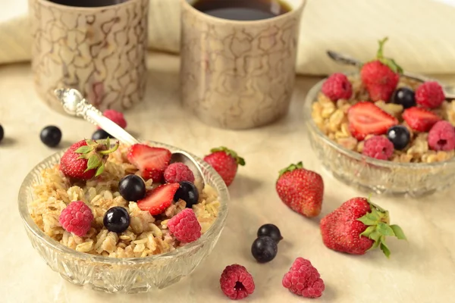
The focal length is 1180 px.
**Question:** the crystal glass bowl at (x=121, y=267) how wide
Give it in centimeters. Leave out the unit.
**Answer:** 10.0

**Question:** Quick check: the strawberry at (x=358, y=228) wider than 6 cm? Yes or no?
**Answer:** No.

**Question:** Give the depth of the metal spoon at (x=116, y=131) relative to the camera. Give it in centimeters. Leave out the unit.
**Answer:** 72.5

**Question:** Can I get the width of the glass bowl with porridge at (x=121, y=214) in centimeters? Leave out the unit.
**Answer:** 11.6

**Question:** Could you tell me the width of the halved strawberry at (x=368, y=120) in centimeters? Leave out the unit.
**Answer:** 2.5

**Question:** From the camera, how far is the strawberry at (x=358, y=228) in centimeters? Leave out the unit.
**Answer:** 69.9

